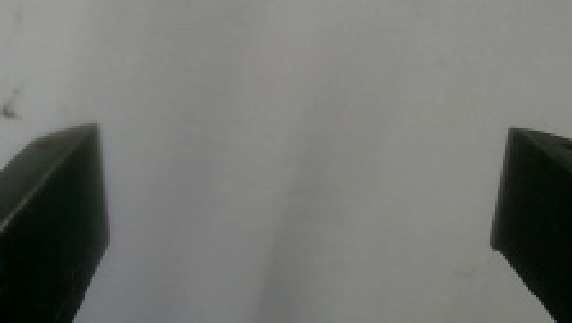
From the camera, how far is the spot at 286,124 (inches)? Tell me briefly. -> The spot at 286,124 has a depth from the camera of 8.6 in.
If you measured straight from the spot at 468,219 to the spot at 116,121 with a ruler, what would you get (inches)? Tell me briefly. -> The Euclidean distance from the spot at 468,219 to the spot at 116,121 measures 5.6 in.
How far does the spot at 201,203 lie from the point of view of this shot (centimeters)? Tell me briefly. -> The camera is separated from the spot at 201,203 by 22.3 cm.
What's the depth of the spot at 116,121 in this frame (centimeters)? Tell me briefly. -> The estimated depth of the spot at 116,121 from the camera is 22.2 cm.
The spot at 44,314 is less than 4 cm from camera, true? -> No.
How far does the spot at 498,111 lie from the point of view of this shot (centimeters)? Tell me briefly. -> Looking through the camera, the spot at 498,111 is about 21.5 cm away.
